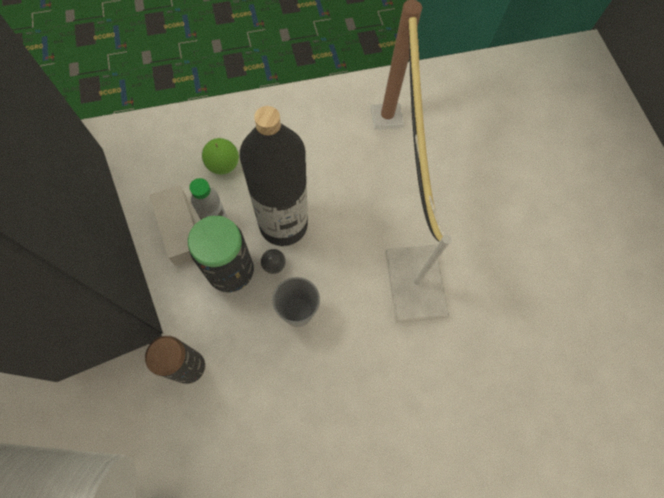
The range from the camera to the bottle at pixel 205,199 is 73.3 centimetres.
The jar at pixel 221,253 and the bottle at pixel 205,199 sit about 11.2 centimetres from each other.
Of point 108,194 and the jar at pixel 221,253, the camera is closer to the jar at pixel 221,253.
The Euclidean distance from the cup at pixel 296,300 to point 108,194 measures 35.6 centimetres.
